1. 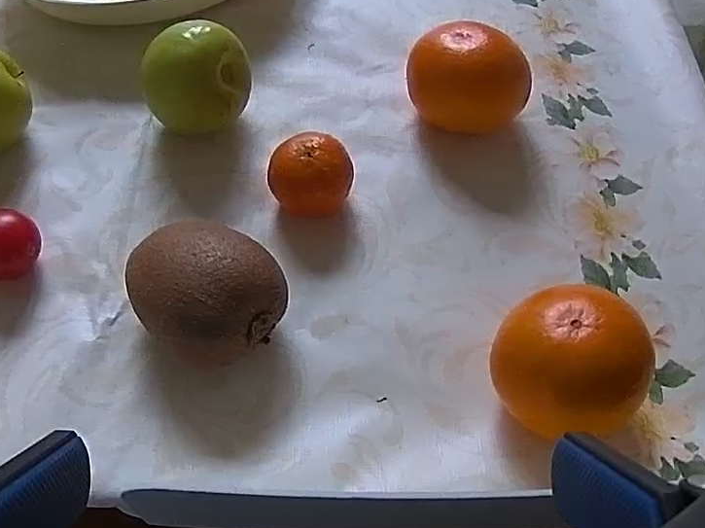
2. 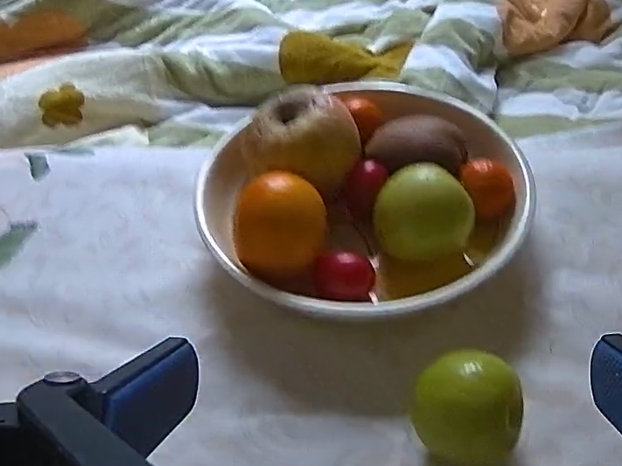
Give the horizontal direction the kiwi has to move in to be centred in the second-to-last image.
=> right
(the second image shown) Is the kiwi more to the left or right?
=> right
